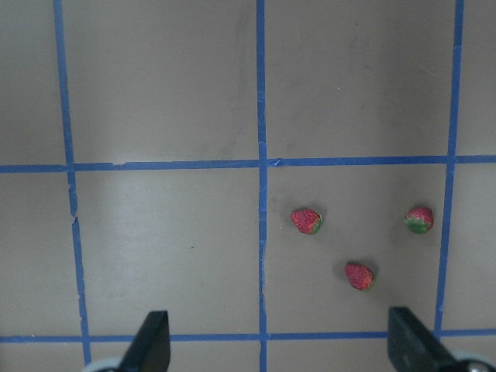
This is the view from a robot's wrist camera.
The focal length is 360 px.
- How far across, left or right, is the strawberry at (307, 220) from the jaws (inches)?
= right 2.2
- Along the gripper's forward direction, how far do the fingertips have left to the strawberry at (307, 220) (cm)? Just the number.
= 27.8
